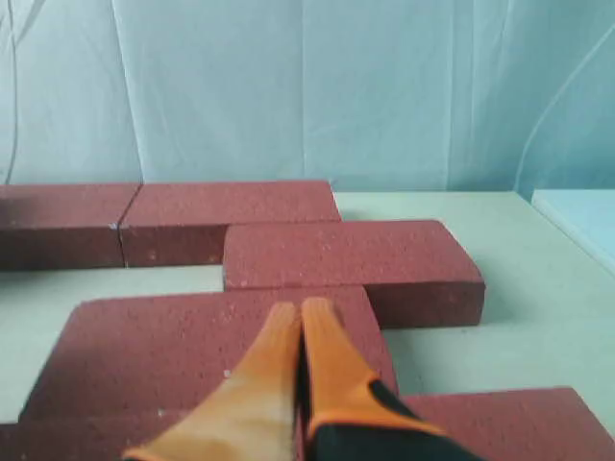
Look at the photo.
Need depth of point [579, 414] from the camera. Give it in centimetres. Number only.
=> 28
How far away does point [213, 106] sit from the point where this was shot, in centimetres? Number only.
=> 69
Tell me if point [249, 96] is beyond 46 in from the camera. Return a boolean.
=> false
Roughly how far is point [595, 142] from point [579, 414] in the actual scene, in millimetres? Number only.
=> 601
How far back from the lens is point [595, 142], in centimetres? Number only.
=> 75
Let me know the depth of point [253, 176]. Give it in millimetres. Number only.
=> 742
